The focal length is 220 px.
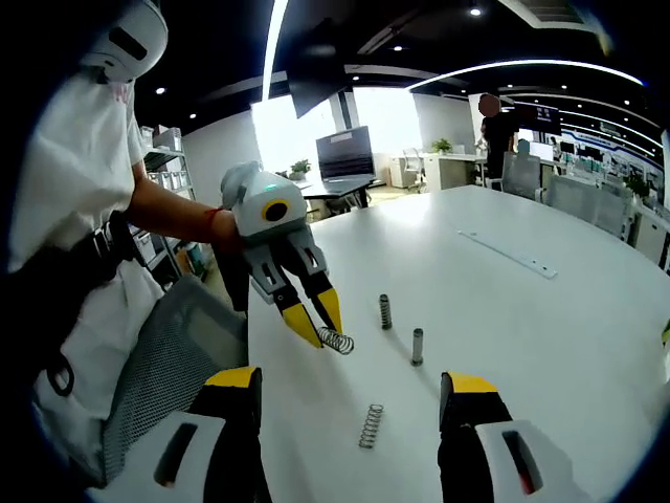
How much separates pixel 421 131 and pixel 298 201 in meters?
5.227

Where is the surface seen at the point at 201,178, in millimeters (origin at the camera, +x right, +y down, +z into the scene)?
(-2681, -1673, 3298)

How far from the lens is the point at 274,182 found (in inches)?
7.65

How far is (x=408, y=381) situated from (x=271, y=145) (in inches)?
168.51

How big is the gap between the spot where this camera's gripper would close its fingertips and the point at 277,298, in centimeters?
11.1

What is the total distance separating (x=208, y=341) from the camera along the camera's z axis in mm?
304

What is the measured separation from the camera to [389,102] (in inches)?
146.51

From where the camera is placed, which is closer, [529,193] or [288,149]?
[529,193]

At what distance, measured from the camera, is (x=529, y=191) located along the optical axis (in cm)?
163.2

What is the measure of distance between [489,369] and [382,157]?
4.734m

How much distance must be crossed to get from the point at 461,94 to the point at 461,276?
20.566 ft

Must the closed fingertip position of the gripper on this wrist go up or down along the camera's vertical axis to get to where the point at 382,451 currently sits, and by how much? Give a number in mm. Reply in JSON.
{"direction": "down", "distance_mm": 128}

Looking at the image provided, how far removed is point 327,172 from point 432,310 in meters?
0.949

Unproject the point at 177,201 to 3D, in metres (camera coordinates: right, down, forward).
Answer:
(-0.251, -0.099, 0.254)

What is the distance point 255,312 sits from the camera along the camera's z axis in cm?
42.3

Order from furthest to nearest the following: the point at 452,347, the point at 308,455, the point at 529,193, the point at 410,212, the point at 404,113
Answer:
the point at 404,113 → the point at 529,193 → the point at 410,212 → the point at 452,347 → the point at 308,455

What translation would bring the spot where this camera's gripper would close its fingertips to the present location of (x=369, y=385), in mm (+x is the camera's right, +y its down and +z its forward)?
(26, 84, 124)

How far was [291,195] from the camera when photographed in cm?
20.4

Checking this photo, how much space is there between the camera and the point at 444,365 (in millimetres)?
247

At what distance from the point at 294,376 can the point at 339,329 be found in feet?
0.424

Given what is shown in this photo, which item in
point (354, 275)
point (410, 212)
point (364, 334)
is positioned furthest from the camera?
point (410, 212)

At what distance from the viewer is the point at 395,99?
12.171ft

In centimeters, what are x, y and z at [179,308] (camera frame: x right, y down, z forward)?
(-27.0, 6.7, 28.7)

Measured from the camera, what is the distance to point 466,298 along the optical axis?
0.344 meters

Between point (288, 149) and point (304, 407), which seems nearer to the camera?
point (304, 407)

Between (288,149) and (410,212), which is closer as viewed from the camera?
(410,212)

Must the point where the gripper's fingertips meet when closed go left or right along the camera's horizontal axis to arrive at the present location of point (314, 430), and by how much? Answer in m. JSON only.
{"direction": "left", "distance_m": 0.038}
